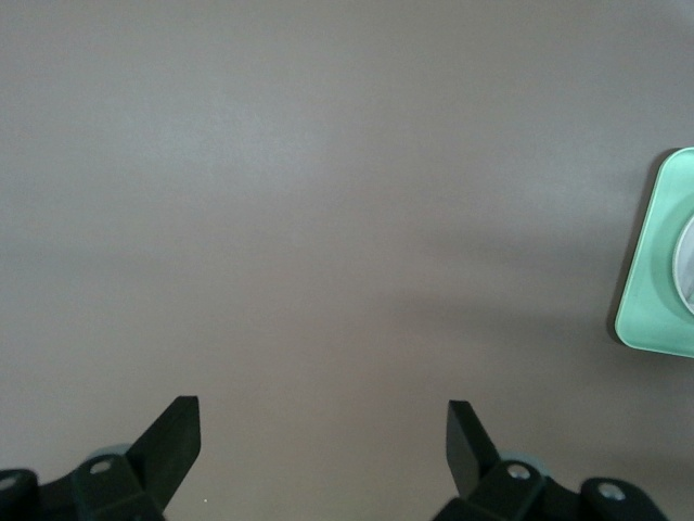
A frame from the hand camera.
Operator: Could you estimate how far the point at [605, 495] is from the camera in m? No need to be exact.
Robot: The point at [605, 495] sits about 0.10 m away.
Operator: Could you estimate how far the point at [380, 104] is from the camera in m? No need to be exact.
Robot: The point at [380, 104] sits about 0.53 m away.
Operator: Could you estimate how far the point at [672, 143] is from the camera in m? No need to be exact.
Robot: The point at [672, 143] sits about 0.53 m away.
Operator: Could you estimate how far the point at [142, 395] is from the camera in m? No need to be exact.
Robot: The point at [142, 395] sits about 0.61 m away.
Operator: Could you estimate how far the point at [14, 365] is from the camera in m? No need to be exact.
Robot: The point at [14, 365] sits about 0.61 m away.
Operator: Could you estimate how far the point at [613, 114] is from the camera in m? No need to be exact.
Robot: The point at [613, 114] sits about 0.52 m away.
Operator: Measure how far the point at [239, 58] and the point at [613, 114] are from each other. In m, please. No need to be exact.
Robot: Approximately 0.48 m.
